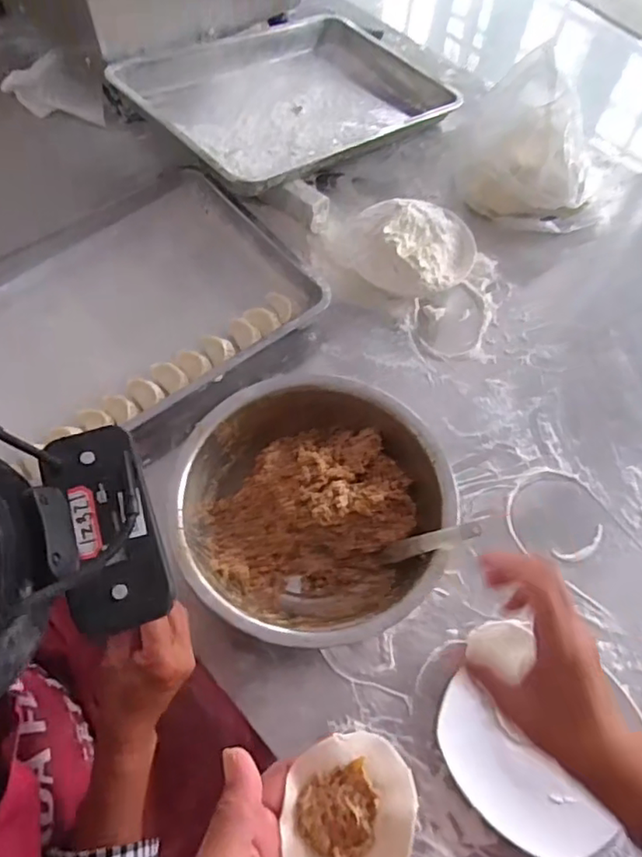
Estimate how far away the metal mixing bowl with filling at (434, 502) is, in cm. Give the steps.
Endpoints: (176, 511), (459, 511)
Physical size ≈ 30.2 cm
Apparent size = 459 − 176 = 283 px
Focal length ≈ 600 px
Depth = focal length × physical size / apparent size = 600 × 30.2 / 283 = 64.0 cm
